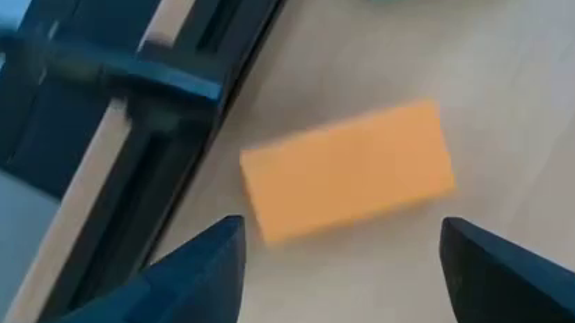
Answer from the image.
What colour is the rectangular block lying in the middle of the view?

The block is orange.

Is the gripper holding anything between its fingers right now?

No, its fingers are open and not gripping anything.

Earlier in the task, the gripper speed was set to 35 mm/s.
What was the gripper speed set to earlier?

35 mm/s

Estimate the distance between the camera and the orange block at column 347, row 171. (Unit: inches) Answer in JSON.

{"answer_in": 5.2}

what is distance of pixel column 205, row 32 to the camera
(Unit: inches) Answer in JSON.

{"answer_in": 5.1}

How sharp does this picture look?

Soft and blurry

